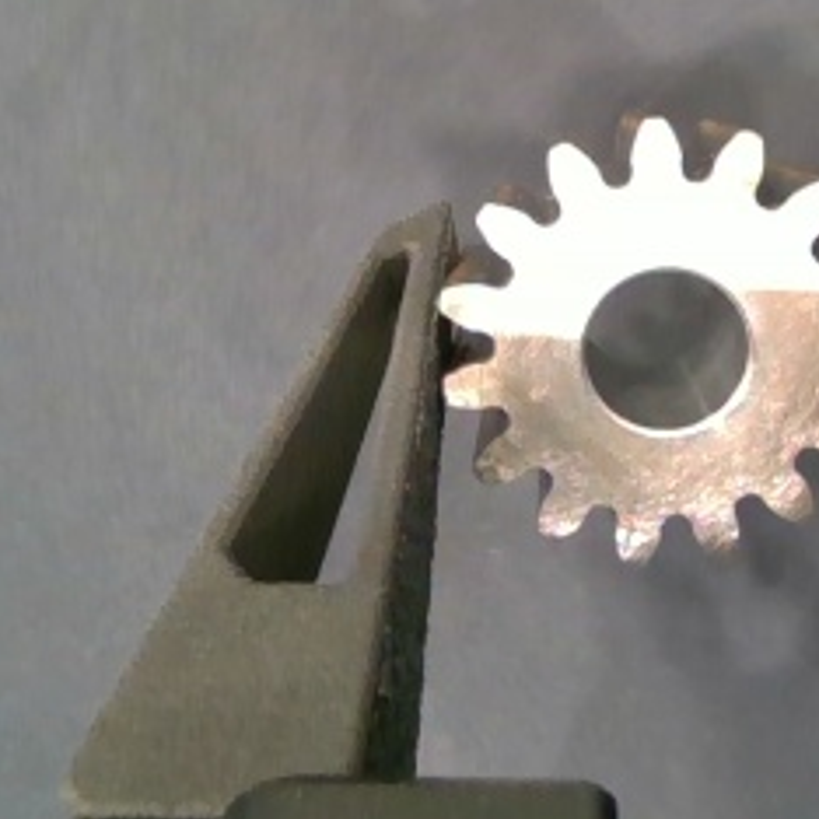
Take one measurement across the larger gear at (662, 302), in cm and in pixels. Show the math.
Physical size ~ 3.7 cm
Endpoints: (647, 124), (680, 515)
Size in the image = sqrt((680 - 647)**2 + (515 - 124)**2) = 392 px
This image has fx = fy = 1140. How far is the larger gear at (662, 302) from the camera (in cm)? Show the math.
Distance = focal length * physical size / size in the image = 1140 * 3.7 / 392 = 10.8 cm
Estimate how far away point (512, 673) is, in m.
0.192
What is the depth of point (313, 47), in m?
0.179
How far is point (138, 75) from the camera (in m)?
0.180
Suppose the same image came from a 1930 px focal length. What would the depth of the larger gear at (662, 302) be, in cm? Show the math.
Distance = focal length * physical size / size in the image = 1930 * 3.7 / 392 = 18.2 cm
